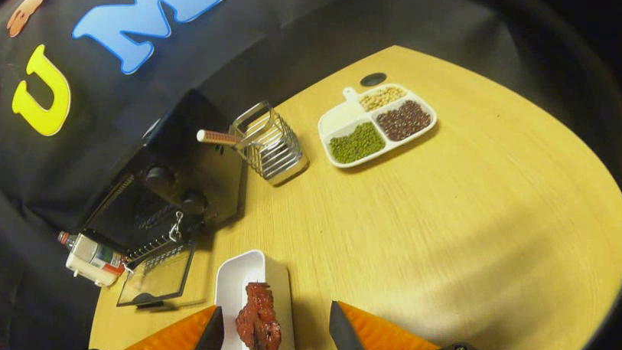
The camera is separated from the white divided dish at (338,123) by 361 millimeters.
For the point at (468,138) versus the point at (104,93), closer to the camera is the point at (468,138).
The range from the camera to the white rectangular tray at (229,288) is 235 millimeters.
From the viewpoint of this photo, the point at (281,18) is 450 millimeters away.
